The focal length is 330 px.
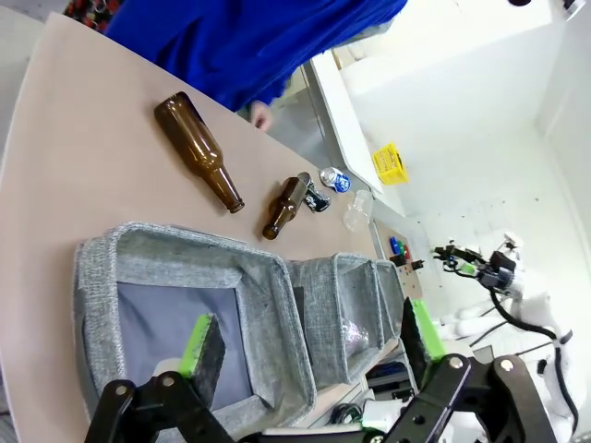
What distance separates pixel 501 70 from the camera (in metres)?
2.026

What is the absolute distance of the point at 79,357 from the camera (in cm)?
23.5

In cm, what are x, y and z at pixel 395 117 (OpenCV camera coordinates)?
(81.8, -89.4, 255.1)

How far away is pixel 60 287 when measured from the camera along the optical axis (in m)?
0.249

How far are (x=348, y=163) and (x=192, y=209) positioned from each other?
1.047m

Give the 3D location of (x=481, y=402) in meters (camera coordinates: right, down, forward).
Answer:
(0.063, 0.059, 0.089)

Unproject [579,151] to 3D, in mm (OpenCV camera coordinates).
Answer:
(2696, -716, 2279)

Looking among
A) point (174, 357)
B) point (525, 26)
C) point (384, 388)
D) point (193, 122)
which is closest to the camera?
point (174, 357)

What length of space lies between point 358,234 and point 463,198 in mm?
2984

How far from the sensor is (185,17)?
424 millimetres

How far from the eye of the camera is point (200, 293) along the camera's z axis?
1.333 feet

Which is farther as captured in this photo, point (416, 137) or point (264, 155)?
point (416, 137)

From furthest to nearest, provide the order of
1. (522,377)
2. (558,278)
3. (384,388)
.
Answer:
1. (558,278)
2. (384,388)
3. (522,377)

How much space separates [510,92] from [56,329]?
3.236 m

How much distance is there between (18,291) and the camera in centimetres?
20.9

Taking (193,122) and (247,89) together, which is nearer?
(193,122)

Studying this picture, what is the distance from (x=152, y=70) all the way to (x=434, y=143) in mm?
3236

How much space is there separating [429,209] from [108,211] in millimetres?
3833

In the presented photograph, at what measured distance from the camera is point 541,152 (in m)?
3.031

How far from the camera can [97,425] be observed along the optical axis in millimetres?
75

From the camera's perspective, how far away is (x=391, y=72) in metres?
2.052

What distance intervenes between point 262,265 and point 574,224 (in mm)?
3841

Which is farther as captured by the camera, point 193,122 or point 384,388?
point 384,388
